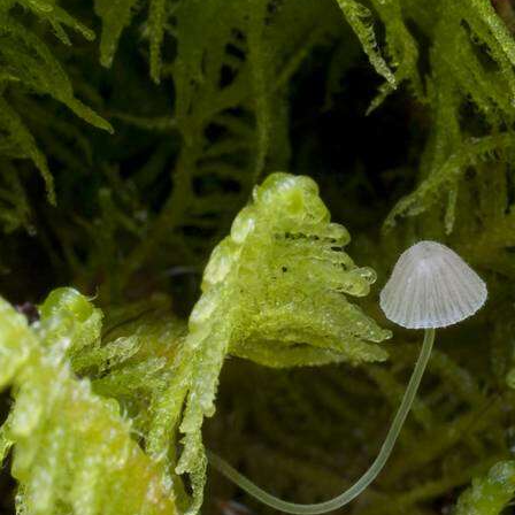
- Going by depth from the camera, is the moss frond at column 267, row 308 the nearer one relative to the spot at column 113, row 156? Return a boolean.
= True
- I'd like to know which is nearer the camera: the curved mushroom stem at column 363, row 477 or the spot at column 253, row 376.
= curved mushroom stem at column 363, row 477
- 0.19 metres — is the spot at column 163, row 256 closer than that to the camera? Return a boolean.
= True
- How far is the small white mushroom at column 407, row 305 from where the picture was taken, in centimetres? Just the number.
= 9.8
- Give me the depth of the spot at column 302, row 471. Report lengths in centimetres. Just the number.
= 12.5
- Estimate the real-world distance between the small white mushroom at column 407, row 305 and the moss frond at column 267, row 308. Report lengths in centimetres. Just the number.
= 0.9
